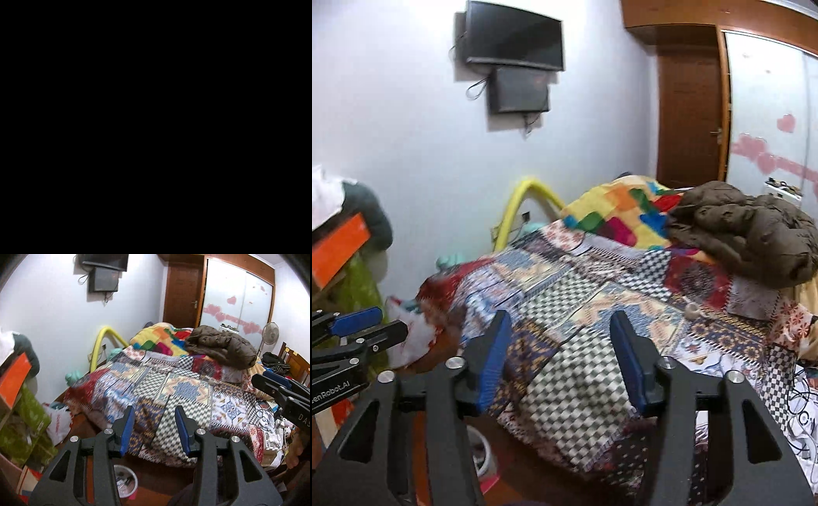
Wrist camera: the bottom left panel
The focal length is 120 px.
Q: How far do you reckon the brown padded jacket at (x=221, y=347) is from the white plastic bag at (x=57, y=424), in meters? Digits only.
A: 1.277
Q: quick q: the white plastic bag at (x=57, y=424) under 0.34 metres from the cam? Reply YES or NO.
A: NO
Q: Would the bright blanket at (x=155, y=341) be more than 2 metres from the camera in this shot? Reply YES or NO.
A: NO
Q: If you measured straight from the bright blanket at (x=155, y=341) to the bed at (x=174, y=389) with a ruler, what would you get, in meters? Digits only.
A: 0.497
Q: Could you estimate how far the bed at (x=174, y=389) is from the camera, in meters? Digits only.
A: 0.547
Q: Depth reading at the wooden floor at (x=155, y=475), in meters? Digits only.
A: 0.575
